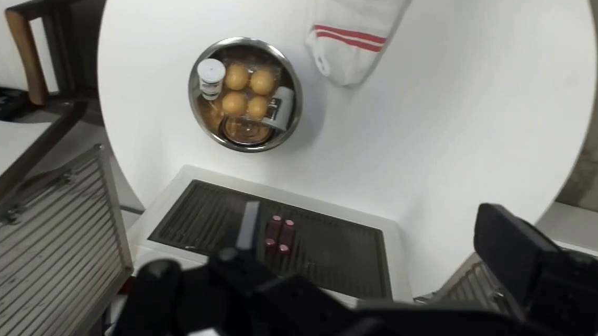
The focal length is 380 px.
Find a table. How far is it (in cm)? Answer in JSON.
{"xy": [457, 91], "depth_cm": 66.1}
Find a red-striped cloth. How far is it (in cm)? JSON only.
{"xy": [350, 60], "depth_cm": 64.2}
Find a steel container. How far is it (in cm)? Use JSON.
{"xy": [298, 98], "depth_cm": 67.0}
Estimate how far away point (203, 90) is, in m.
0.67
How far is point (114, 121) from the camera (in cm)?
79.7
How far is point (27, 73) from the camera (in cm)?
95.5
